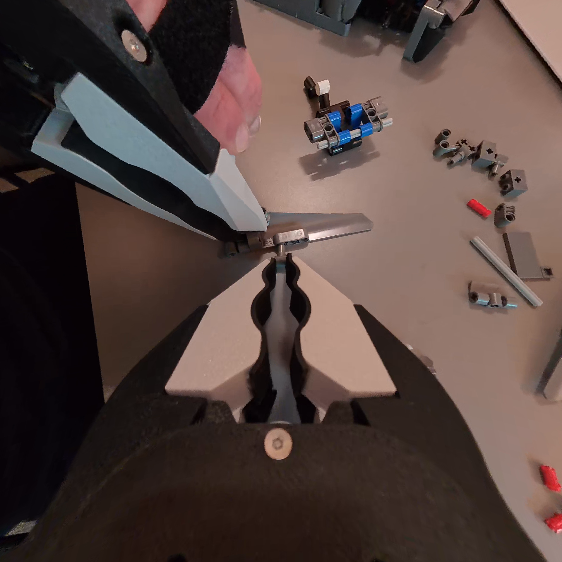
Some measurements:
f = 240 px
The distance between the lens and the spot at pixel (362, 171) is 17.4 cm.
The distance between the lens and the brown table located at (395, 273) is 15.6 cm.
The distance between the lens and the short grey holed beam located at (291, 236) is 15.7 cm.
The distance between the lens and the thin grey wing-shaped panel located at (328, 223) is 16.4 cm.
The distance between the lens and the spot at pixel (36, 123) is 8.5 cm.
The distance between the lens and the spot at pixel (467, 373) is 14.1 cm.
